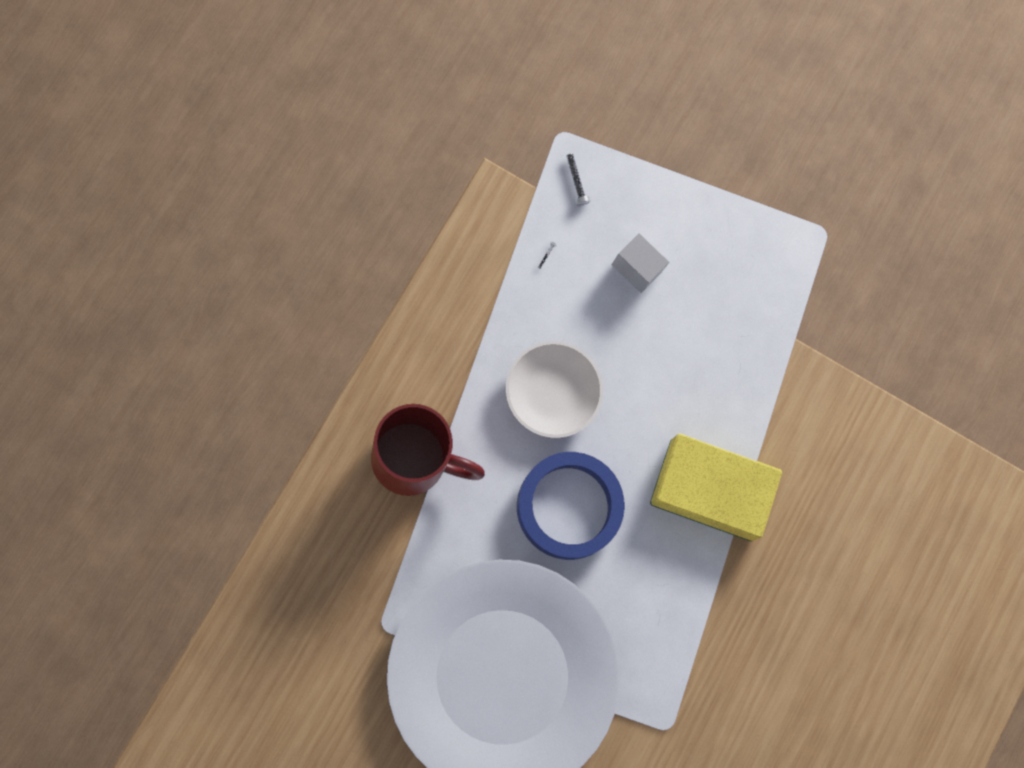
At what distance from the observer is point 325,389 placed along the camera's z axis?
2.506 metres

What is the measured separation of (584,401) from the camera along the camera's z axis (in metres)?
1.618

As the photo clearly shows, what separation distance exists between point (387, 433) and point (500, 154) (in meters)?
1.098

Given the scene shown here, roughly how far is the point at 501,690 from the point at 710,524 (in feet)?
0.838

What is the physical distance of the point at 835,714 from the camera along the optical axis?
159.5cm

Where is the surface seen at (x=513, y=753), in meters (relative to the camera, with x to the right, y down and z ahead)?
(0.001, 0.344, 1.546)

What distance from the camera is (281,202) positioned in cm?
255.5

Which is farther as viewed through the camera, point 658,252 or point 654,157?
point 654,157

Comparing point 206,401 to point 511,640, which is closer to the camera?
point 511,640

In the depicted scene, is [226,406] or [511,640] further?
[226,406]

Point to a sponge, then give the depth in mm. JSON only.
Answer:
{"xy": [716, 487], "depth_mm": 1589}

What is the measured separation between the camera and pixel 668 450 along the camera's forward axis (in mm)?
1613

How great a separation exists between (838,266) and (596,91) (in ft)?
1.556

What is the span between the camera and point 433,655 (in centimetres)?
155.6

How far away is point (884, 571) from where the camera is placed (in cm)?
162.8

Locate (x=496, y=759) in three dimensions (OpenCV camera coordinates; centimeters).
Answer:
(-1.4, 34.8, 154.1)

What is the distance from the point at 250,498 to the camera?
2462mm

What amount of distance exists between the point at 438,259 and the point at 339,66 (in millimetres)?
1057
